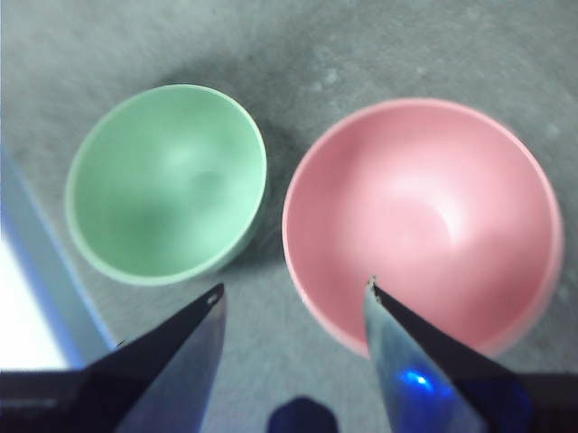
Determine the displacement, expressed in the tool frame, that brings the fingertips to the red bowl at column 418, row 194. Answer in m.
The gripper should go 0.091 metres right, 0.022 metres down and 0.172 metres forward.
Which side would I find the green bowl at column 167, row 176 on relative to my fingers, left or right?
The answer is left.
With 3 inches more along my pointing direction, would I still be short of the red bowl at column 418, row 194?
Yes
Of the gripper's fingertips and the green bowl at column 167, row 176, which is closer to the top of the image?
The green bowl at column 167, row 176 is closer to the top edge than the gripper's fingertips.
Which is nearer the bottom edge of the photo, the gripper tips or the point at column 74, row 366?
The point at column 74, row 366 is nearer the bottom of the photo than the gripper tips.
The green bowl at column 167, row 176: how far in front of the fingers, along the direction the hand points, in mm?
Around 226 millimetres to go.
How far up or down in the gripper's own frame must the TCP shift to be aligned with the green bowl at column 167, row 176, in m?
It's 0.024 metres down.
